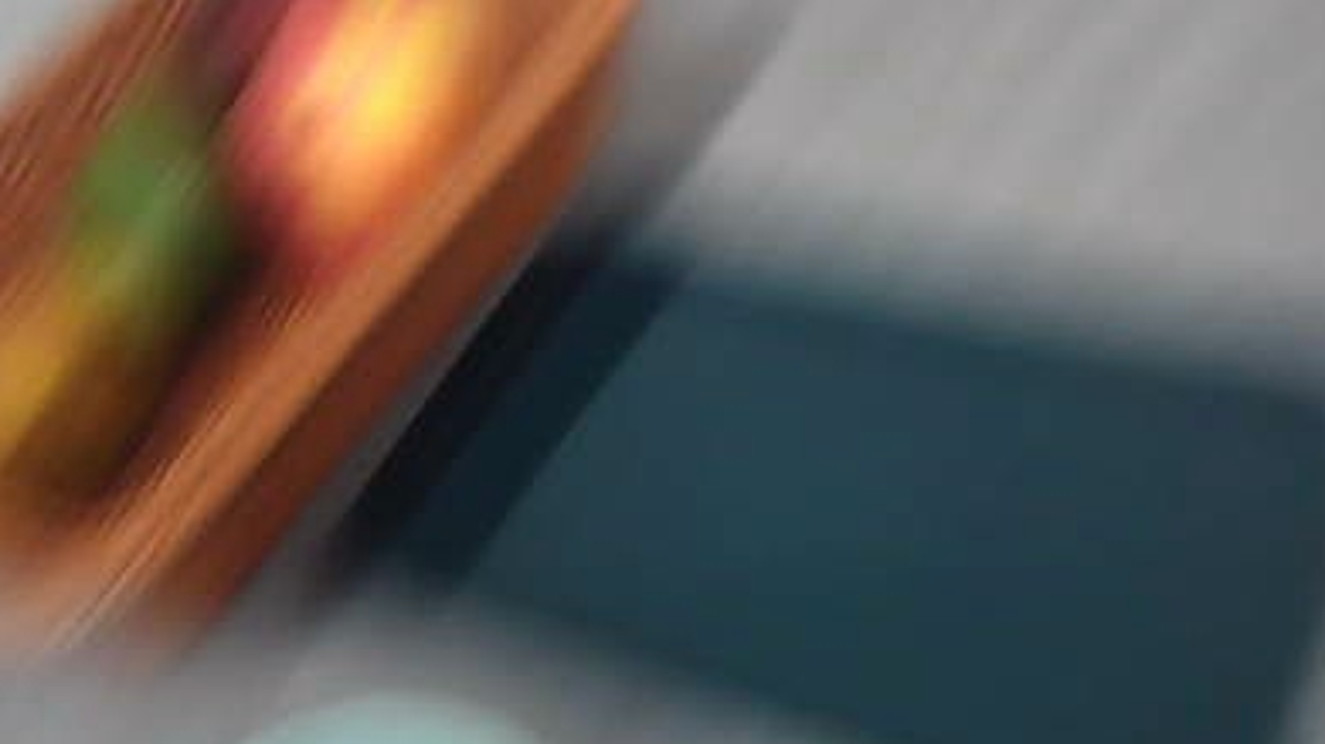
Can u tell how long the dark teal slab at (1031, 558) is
Looks like 26.5 centimeters.
